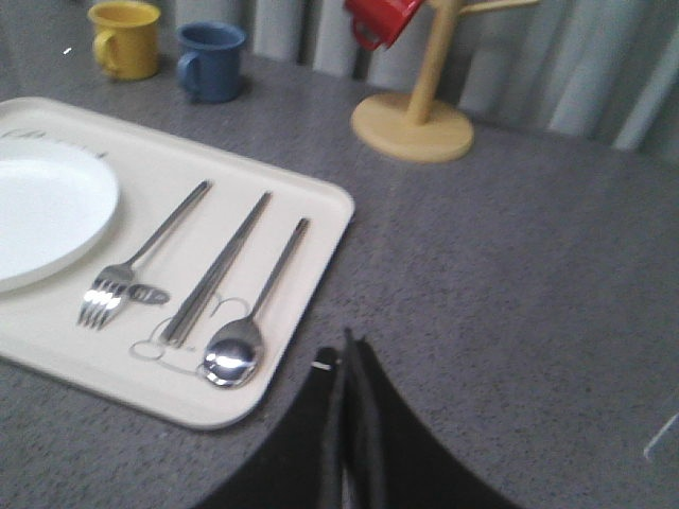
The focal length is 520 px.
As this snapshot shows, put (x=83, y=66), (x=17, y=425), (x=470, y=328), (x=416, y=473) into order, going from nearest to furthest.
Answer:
(x=416, y=473) < (x=17, y=425) < (x=470, y=328) < (x=83, y=66)

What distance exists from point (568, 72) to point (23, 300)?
63.8 centimetres

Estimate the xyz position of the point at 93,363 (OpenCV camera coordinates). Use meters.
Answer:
(-0.155, 0.077, 0.337)

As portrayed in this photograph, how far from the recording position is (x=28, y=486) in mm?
276

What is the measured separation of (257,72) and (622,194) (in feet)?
1.57

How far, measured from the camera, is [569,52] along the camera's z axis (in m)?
0.64

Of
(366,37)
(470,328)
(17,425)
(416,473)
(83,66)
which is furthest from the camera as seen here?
(83,66)

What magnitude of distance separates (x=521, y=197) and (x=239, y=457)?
1.324 feet

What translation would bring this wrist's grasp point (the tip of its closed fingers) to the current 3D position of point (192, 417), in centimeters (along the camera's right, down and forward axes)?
(-8.9, 7.3, 19.8)

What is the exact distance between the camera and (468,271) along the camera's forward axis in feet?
1.50

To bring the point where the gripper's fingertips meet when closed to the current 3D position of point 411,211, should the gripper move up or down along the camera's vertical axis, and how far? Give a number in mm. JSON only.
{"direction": "up", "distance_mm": 62}

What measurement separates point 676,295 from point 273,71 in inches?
21.26

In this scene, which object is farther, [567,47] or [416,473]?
[567,47]

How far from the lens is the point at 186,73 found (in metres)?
0.60

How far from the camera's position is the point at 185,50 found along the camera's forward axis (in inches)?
23.49

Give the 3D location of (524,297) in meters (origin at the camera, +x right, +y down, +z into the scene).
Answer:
(0.159, 0.047, 0.443)

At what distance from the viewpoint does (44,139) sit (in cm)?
51.4

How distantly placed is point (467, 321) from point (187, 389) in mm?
215

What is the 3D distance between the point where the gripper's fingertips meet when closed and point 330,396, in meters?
0.03

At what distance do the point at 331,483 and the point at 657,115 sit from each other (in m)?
0.74

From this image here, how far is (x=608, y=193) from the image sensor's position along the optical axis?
0.60 metres

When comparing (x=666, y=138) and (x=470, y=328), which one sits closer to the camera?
(x=470, y=328)

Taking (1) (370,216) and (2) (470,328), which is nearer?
(2) (470,328)

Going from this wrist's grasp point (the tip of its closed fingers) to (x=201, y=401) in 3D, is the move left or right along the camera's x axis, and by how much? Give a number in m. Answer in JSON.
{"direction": "left", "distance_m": 0.087}

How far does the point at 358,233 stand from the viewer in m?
0.48

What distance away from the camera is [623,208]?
0.58 meters

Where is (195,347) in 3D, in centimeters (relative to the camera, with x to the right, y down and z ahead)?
(-9.6, 7.2, 35.8)
